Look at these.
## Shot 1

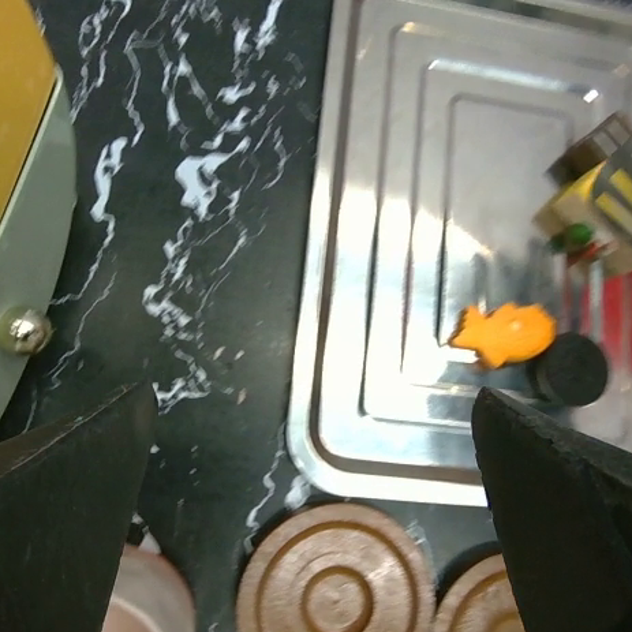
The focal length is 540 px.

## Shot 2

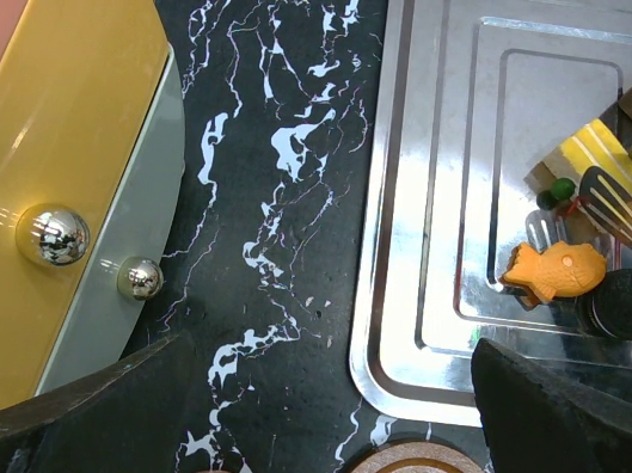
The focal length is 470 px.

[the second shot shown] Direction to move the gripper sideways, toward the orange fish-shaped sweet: right.
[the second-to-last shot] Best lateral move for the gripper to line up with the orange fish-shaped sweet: right.
